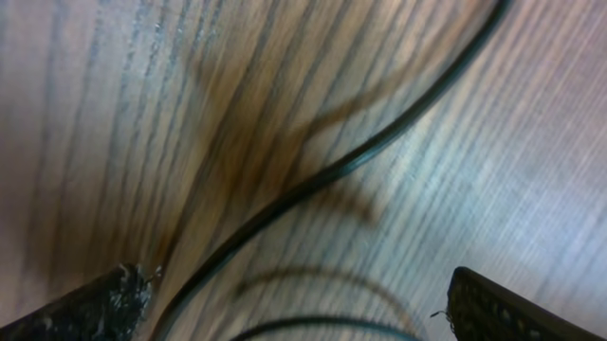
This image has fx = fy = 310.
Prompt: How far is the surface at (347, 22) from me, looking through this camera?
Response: 10 cm

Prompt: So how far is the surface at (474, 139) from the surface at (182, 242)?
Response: 12 cm

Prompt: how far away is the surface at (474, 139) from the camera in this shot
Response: 12 cm

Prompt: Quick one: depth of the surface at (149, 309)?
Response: 11 cm

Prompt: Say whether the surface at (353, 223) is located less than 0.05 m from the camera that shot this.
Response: no

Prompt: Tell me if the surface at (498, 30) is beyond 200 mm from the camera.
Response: no

